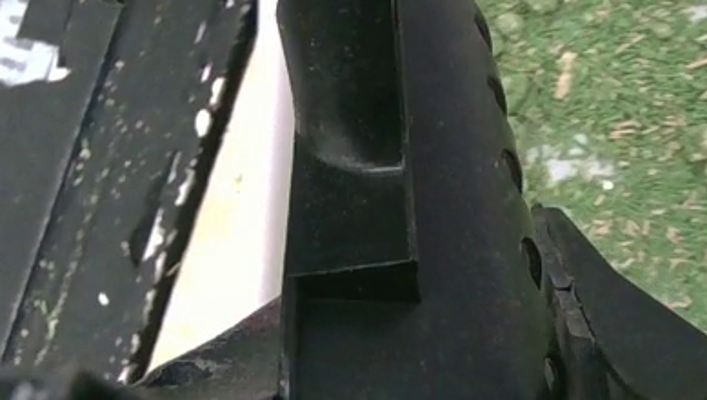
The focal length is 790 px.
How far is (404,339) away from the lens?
0.080 metres

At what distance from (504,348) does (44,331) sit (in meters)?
0.365

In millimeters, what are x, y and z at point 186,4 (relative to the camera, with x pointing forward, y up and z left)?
(389, 94, 79)

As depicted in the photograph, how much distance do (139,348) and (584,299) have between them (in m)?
0.325

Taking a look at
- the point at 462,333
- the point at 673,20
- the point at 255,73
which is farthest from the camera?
the point at 255,73

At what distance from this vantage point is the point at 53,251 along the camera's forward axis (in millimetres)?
405

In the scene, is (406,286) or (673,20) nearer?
(406,286)

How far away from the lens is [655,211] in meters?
0.314

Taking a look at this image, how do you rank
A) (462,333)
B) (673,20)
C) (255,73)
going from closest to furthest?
(462,333), (673,20), (255,73)

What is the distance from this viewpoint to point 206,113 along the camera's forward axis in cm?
38.5

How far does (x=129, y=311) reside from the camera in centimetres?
39.3

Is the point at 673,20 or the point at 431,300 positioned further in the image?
the point at 673,20

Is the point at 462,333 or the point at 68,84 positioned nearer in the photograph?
the point at 462,333

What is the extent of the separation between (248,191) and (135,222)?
5.7cm

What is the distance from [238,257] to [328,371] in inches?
12.01

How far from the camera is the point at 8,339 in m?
0.409

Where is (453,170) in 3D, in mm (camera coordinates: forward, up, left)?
(98, 4, -13)

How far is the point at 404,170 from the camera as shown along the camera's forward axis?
0.089 meters

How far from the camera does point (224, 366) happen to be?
8.2 centimetres

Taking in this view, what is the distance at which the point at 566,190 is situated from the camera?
326 mm

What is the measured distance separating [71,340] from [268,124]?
136 millimetres

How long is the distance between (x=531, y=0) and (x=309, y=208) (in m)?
0.262

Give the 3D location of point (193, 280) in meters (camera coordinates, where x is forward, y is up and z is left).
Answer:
(0.385, -0.036, 0.071)
